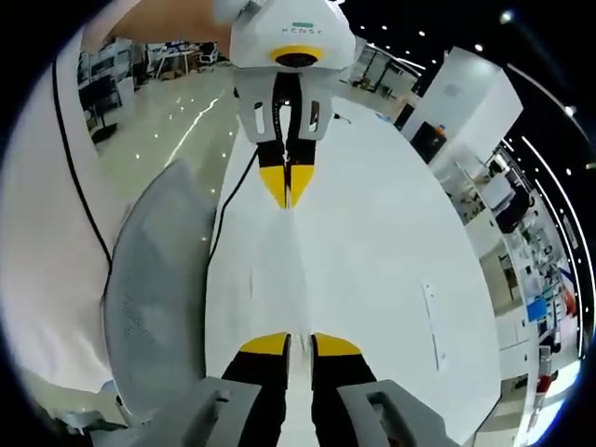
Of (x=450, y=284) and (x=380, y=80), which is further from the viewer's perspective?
(x=380, y=80)

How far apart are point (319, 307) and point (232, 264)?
20.1cm

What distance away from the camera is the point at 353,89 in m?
4.421

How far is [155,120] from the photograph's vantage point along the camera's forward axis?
6.974 feet

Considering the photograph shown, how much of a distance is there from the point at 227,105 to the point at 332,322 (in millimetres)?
3815

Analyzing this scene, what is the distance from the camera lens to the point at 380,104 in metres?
4.108

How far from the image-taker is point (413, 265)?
53.0 cm

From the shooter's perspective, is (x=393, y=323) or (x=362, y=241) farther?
(x=362, y=241)

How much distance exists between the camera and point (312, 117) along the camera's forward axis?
0.435 feet

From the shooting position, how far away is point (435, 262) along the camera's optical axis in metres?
0.576

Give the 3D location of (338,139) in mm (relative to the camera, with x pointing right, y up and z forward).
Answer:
(183, 462, 814)

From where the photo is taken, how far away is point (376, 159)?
2.686ft

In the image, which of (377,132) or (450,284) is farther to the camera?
(377,132)

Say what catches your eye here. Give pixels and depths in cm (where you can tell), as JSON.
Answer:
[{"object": "black cable", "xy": [231, 196]}, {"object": "chair", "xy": [154, 299], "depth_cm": 23.9}]

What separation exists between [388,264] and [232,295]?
0.409 m

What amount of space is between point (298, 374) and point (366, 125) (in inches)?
53.04

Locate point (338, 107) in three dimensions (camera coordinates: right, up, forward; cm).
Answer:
(27.6, 92.0, 113.2)

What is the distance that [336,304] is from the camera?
1.313ft
